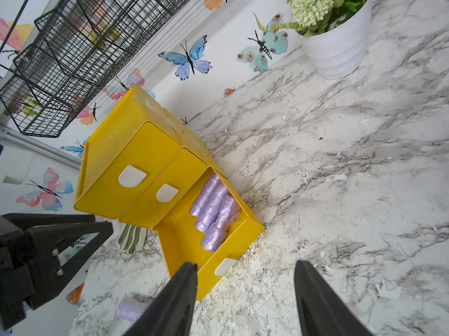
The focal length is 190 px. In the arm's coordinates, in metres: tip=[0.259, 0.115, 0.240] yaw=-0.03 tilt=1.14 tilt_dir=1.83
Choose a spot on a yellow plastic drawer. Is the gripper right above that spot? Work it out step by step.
Yellow plastic drawer: pixel (185, 167)
Where the gripper would land: (331, 292)
Offset right in the picture ≈ -0.199 m
Offset up in the picture ≈ 0.193 m
Picture right, in the arm's axes = (cos(yaw), sin(yaw)) = (cos(-0.03), sin(-0.03)) = (1.000, -0.030)
Picture up, in the arm's axes = (-sin(yaw), cos(yaw)) = (0.030, 1.000)
Move = offset right × picture right + offset up × picture up = -0.199 × (1.000, -0.030) + 0.193 × (0.030, 1.000) = (-0.193, 0.199) m
New position = tip + move = (0.259, 0.115) + (-0.193, 0.199) = (0.066, 0.314) m
Distance to move = √((-0.193)² + 0.199²) = 0.277 m
Lined up (within 0.02 m)? 0.277 ≥ 0.02, so no
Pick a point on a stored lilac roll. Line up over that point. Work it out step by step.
Stored lilac roll: pixel (198, 204)
Where the gripper would land: (331, 292)
Offset right in the picture ≈ -0.230 m
Offset up in the picture ≈ 0.155 m
Picture right, in the arm's axes = (cos(yaw), sin(yaw)) = (cos(-0.03), sin(-0.03)) = (1.000, -0.030)
Picture up, in the arm's axes = (-sin(yaw), cos(yaw)) = (0.030, 1.000)
Move = offset right × picture right + offset up × picture up = -0.230 × (1.000, -0.030) + 0.155 × (0.030, 1.000) = (-0.225, 0.162) m
New position = tip + move = (0.259, 0.115) + (-0.225, 0.162) = (0.034, 0.277) m
Distance to move = √((-0.225)² + 0.162²) = 0.277 m
Lined up before the move (within 0.02 m)? 0.277 ≥ 0.02, so no
